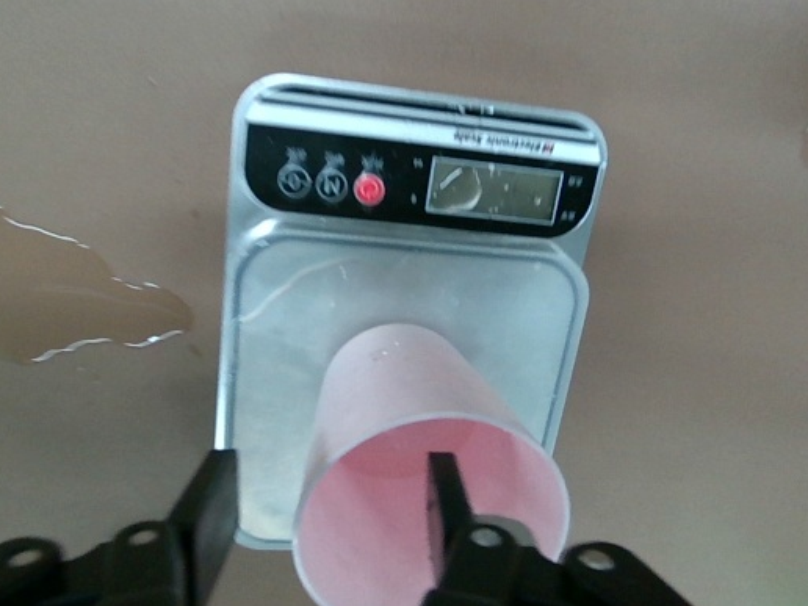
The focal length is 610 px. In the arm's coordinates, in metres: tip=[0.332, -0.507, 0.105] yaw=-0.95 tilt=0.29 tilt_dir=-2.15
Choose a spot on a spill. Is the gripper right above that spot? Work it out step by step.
Spill: at (49, 298)
Where the gripper would land: (327, 431)
Error right in the picture ≈ -0.115 m
Error up in the picture ≈ 0.010 m
Picture right, in the arm's axes = (cos(yaw), sin(yaw)) = (cos(-0.95), sin(-0.95)) = (0.582, -0.813)
Picture up, in the arm's axes = (-sin(yaw), cos(yaw)) = (0.813, 0.582)
Move = error right × picture right + error up × picture up = -0.115 × (0.582, -0.813) + 0.010 × (0.813, 0.582) = (-0.059, 0.099) m
Target = tip + move = (0.332, -0.507) + (-0.059, 0.099) = (0.273, -0.408) m
Length of the move = √((-0.059)² + 0.099²) = 0.115 m
Lined up (within 0.02 m)? 0.115 ≥ 0.02, so no
